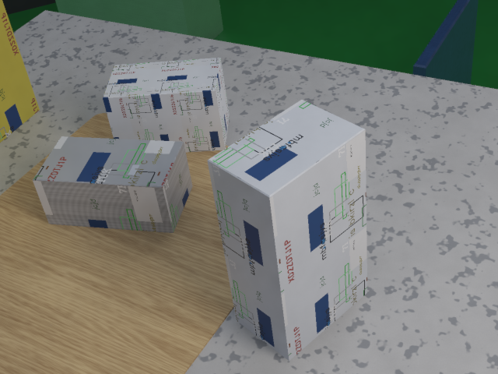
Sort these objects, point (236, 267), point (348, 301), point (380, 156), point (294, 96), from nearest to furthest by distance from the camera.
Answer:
point (236, 267)
point (348, 301)
point (380, 156)
point (294, 96)

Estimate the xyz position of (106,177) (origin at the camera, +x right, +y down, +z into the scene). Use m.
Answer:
(-0.131, -0.009, 0.694)

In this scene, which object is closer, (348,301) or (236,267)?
(236,267)

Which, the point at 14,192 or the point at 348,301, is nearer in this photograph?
the point at 348,301

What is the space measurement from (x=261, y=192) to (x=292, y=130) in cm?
6.7

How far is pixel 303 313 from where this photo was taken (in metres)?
0.57

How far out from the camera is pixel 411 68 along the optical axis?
2.46m

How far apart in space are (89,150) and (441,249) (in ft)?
1.12

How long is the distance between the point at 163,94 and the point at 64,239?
17.3 centimetres

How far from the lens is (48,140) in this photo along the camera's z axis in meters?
0.86

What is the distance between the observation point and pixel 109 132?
85.1cm

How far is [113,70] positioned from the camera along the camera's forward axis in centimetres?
80.6

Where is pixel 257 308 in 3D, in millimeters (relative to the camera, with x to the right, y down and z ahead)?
(6, 93, 580)

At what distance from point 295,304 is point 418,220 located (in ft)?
0.62

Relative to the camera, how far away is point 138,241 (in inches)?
27.88

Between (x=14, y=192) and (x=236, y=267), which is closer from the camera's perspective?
(x=236, y=267)

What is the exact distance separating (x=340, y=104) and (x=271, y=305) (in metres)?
0.35

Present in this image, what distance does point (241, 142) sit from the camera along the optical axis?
0.53 meters

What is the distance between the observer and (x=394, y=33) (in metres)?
2.64

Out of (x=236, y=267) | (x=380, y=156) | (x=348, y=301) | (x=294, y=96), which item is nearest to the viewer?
(x=236, y=267)

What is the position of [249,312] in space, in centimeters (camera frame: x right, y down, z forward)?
(0.0, 9.9, 59.5)

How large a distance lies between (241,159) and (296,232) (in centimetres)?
6.3

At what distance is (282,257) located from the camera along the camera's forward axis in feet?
1.70
